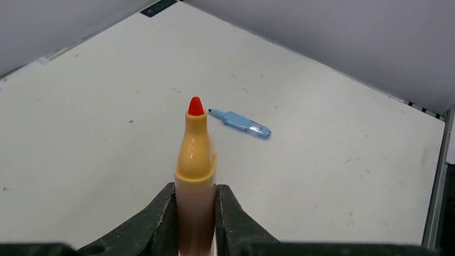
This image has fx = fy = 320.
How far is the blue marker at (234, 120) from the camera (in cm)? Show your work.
Real span ≈ 11.6 cm
Opposite edges: (208, 109), (270, 135)
Apparent span = sqrt((270 - 208)^2 + (135 - 109)^2) = 67 px
Distance from the camera = focal length * real span / apparent span = 320 * 11.6 / 67 = 55.4 cm
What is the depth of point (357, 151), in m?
0.566
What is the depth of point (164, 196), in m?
0.124
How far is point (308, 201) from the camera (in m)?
0.490
